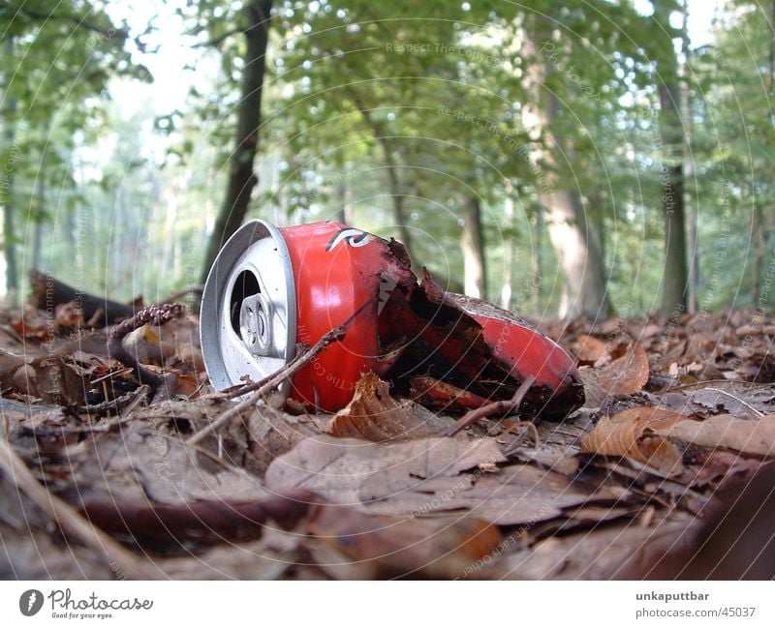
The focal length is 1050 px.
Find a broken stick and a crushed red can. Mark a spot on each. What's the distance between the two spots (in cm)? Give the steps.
Broken stick: pixel (269, 383), depth: about 28.9 cm
Crushed red can: pixel (378, 316), depth: about 31.4 cm
Offset across the image: about 3.5 cm
Depth offset = 31.4 - 28.9 = 2.5 cm
Straight-line distance = sqrt(offset across the image^2 + depth offset^2) = sqrt(3.5^2 + 2.5^2) = 4.3 cm
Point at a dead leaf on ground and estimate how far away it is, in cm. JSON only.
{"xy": [429, 480], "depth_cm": 25.7}
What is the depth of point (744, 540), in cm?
24.8
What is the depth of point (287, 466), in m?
0.26
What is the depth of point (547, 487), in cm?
25.6
